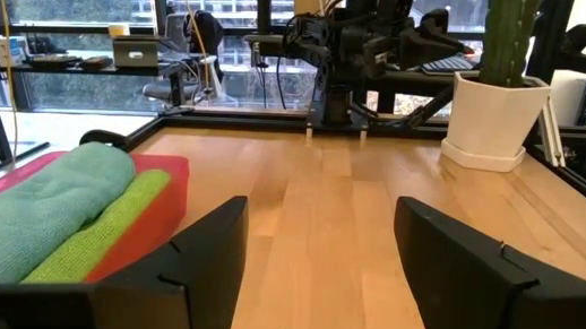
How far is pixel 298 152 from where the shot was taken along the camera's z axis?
25.39 inches

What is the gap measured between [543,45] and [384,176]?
0.383 metres

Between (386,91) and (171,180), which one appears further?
(386,91)

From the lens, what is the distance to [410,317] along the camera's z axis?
0.309 meters

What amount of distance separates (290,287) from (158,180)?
175 millimetres

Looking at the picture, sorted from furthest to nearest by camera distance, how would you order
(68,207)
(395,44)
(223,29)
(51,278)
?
(223,29)
(395,44)
(68,207)
(51,278)

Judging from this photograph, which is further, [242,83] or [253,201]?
[242,83]

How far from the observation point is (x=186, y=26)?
3.362 m

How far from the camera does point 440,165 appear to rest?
0.607 meters

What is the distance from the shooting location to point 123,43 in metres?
2.024

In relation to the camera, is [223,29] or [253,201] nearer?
[253,201]

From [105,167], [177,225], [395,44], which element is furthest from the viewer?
[395,44]

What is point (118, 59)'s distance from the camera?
80.45 inches

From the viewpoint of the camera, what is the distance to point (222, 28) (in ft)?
10.722

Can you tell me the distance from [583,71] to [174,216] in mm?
962

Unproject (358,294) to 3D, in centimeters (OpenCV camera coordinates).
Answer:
(5.8, 11.6, 33.1)

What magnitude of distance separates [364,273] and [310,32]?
23.75 inches

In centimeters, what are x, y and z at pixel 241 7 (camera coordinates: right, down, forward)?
(-47.4, -144.5, 330.5)

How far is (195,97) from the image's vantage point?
2.926 metres

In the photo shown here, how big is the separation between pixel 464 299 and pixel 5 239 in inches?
10.62

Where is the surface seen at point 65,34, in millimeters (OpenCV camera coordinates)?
(-2236, -1275, 3493)

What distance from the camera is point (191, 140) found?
69.2 cm

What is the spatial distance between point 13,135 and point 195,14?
186.9 cm
